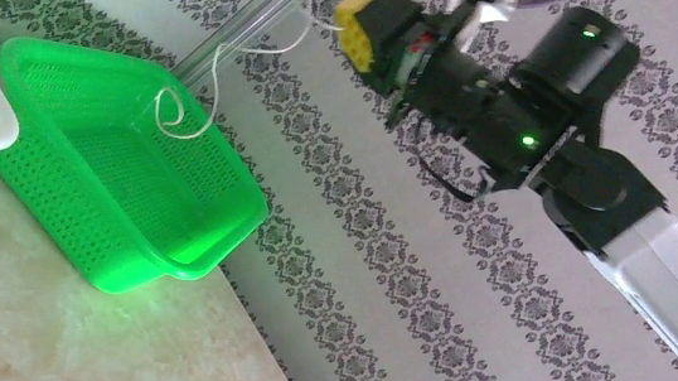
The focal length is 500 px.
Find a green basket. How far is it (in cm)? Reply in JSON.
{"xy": [140, 205], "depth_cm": 62.5}
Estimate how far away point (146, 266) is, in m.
0.44
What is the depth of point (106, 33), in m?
0.65
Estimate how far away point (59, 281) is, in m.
0.44
